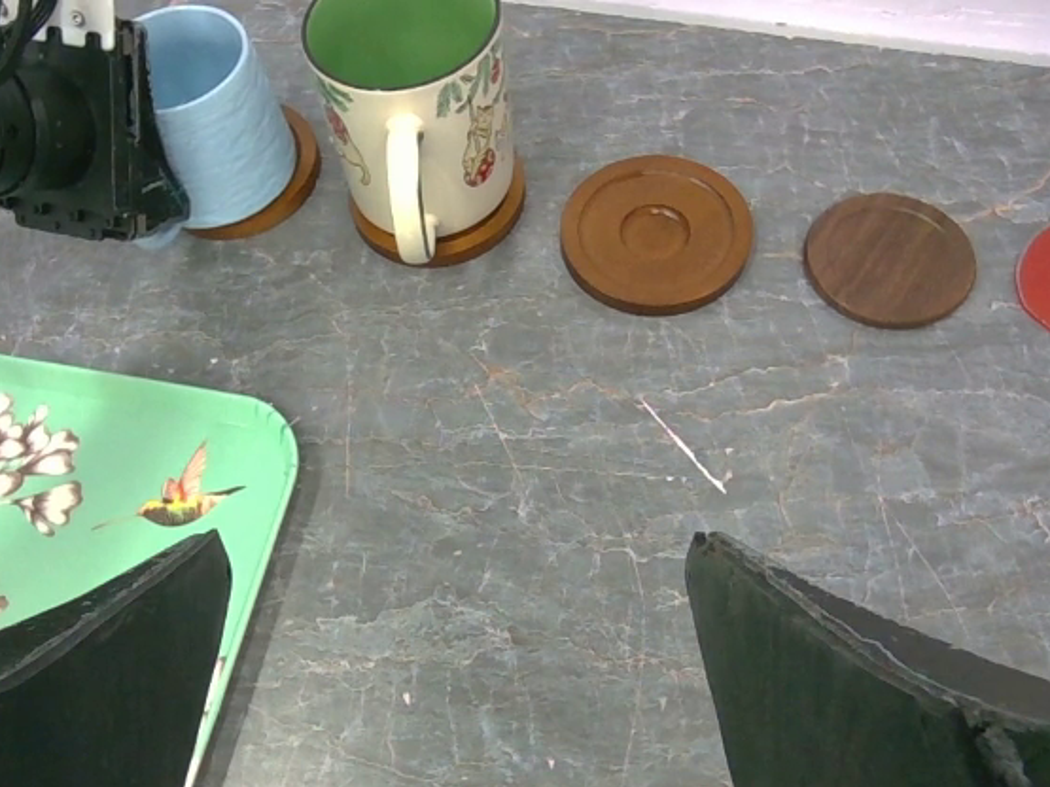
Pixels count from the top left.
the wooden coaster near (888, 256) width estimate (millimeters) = 91
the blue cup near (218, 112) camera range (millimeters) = 443
